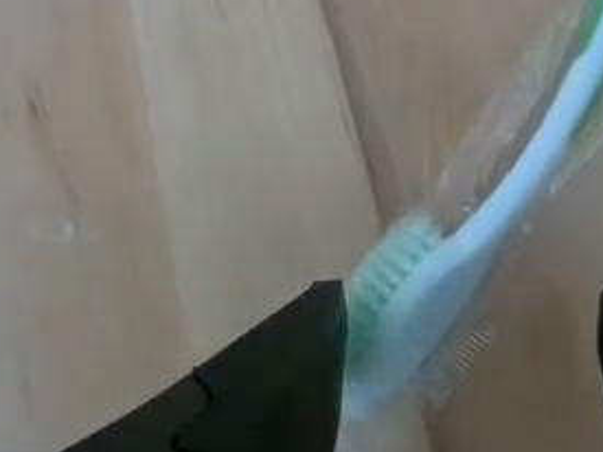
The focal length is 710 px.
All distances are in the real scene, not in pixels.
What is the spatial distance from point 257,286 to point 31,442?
0.045 metres

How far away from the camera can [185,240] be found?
0.124 m

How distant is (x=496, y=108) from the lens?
0.391ft

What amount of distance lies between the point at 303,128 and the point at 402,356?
42 millimetres

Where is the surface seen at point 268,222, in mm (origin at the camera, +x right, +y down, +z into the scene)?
(-5, -1, 122)

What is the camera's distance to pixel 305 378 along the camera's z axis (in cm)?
8.2

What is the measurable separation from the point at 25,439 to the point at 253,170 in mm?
58

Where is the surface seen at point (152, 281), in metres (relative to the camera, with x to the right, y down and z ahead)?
(-0.024, 0.009, 0.124)

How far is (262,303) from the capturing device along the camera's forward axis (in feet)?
0.401

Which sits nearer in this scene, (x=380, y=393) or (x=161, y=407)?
(x=161, y=407)

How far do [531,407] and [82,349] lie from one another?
76 millimetres

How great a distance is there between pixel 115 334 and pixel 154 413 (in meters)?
0.057

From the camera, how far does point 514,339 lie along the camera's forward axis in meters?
0.118

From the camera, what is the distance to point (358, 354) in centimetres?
11.8

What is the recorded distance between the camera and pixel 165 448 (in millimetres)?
63

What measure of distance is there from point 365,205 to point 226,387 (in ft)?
0.174

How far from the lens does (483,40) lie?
12.0 cm

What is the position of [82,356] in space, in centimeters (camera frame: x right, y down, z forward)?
(-3.6, 2.1, 12.5)

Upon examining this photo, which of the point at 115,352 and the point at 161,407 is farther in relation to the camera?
the point at 115,352

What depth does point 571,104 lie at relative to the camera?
0.380 feet

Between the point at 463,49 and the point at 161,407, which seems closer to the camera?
the point at 161,407
